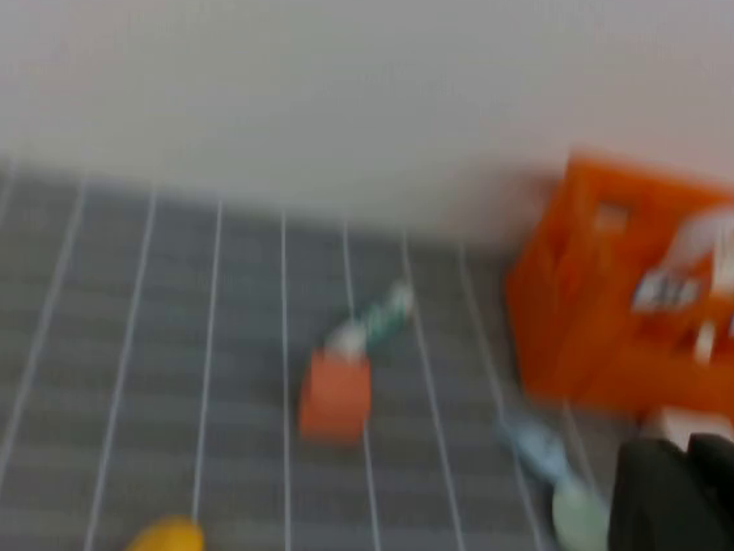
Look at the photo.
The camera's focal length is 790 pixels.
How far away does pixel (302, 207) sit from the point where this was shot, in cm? Approximately 64.6 centimeters.
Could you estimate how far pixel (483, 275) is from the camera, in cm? Approximately 63.9 centimeters.
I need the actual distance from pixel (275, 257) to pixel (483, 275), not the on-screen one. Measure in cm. Approximately 17.1 centimeters.
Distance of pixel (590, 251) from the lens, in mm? Approximately 491 millimeters.
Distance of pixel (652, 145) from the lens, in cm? Approximately 62.0 centimeters.
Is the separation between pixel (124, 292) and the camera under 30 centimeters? No.
